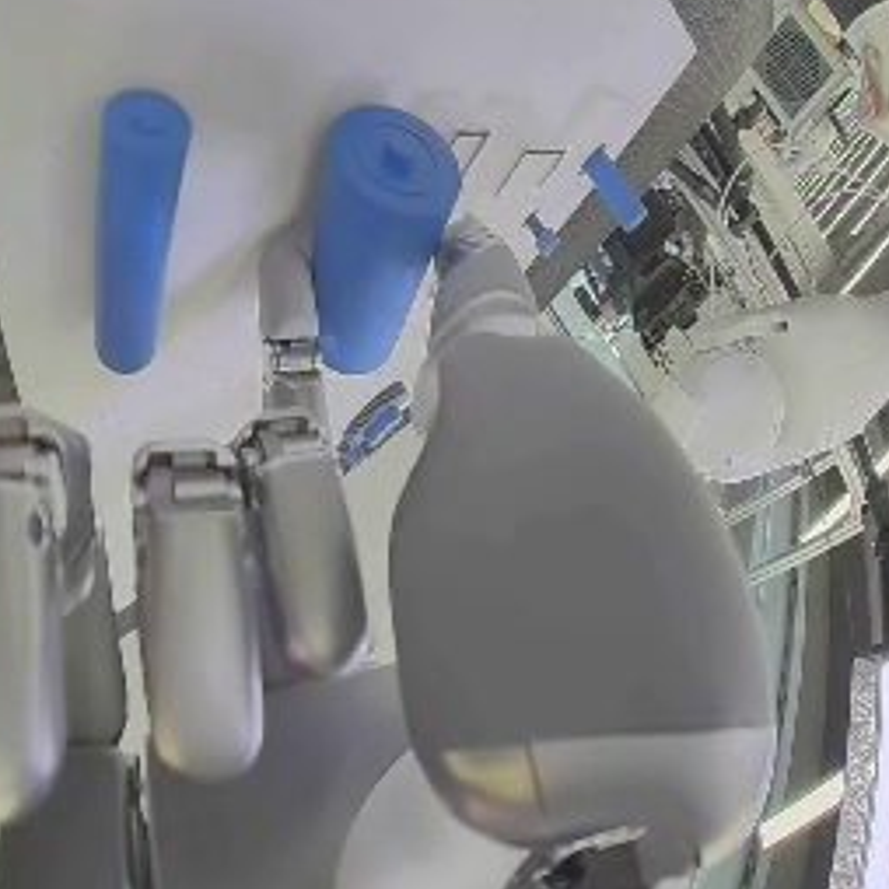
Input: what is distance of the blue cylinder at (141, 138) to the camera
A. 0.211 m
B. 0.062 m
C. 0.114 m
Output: B.
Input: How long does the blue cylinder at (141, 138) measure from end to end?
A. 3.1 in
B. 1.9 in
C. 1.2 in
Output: B.
